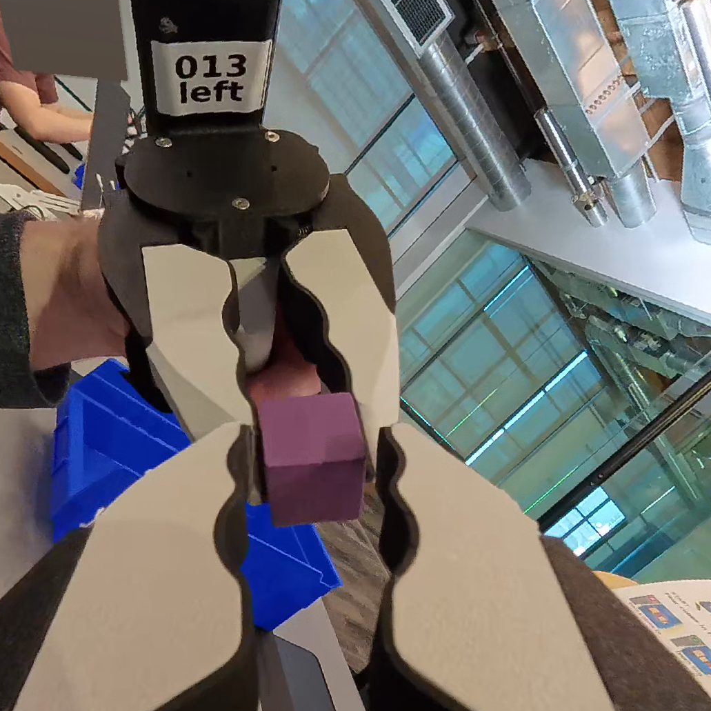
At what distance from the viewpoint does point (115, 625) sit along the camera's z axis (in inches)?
2.62

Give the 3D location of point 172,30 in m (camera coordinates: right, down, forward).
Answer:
(-0.057, -0.094, 0.190)

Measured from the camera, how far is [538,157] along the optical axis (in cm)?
557.1

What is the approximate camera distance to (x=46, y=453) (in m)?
0.533

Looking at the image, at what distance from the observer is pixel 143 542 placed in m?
0.082

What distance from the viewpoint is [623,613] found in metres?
0.075

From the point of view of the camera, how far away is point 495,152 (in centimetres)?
502.6

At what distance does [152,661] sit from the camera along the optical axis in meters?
0.062

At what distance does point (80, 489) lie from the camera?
1.391 feet

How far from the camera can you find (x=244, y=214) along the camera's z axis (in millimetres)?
199
